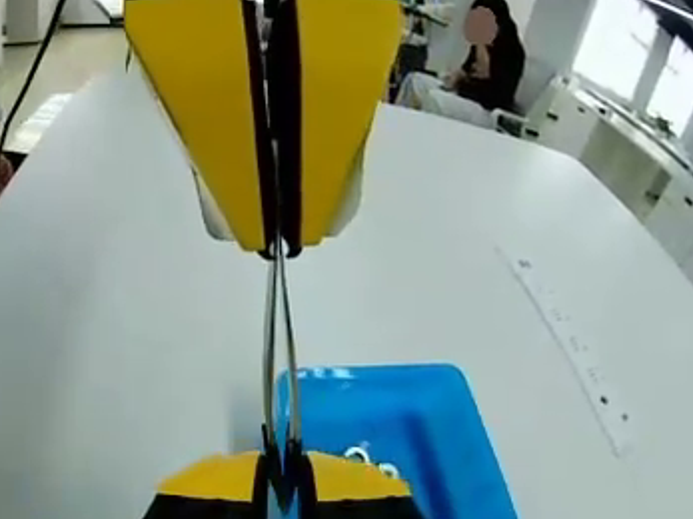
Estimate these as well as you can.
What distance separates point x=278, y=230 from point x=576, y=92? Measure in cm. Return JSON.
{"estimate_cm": 365.0}

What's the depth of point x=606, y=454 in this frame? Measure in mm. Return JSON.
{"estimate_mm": 303}

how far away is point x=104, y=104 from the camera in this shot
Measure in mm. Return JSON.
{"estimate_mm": 520}

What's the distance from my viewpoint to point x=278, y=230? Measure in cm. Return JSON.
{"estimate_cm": 7.7}

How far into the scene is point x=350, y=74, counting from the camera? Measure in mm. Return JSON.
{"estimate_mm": 68}

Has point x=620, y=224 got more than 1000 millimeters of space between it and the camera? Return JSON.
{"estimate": false}

